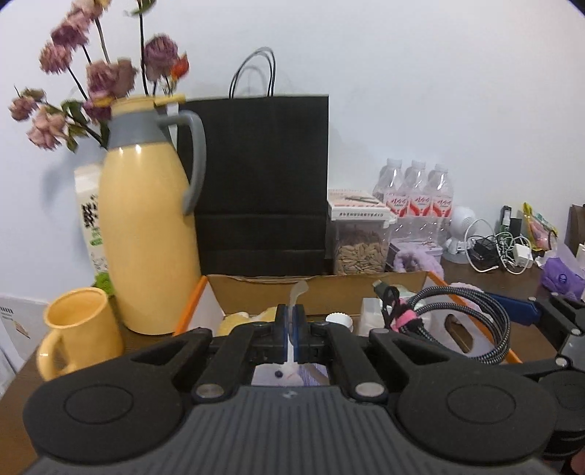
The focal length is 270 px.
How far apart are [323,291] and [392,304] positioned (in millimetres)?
198

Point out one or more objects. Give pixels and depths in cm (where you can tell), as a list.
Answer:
- thin grey strap (298, 292)
- orange-rimmed cardboard box (322, 288): 37.2 cm

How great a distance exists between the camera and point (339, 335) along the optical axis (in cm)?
9.3

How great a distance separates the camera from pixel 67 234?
532 millimetres

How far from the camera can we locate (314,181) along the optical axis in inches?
17.20

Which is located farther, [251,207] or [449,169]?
[449,169]

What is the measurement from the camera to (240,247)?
1.546ft

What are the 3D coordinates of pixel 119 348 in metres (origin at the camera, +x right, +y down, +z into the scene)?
(-0.221, 0.135, 0.283)

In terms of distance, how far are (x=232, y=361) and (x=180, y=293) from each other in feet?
0.976

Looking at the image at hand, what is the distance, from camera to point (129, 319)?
32.2 centimetres

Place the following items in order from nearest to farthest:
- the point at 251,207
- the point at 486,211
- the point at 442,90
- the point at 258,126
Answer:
the point at 258,126 → the point at 251,207 → the point at 442,90 → the point at 486,211

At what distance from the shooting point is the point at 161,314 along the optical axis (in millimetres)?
324

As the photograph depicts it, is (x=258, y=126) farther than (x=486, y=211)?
No

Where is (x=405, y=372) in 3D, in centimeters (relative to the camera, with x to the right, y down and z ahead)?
(3.1, 3.5, 6.4)

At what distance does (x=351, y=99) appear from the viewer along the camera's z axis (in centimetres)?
50.2

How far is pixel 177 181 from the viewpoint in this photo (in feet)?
1.021

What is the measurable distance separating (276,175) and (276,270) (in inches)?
6.50

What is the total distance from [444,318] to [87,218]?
1.837 ft
